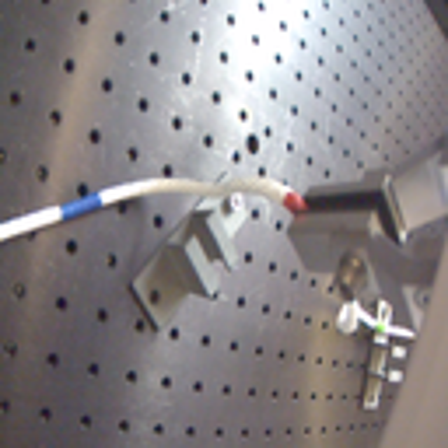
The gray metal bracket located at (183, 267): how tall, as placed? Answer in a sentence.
I'd say 2.9 cm.
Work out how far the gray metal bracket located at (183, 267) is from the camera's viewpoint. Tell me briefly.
Maybe 21.6 cm.
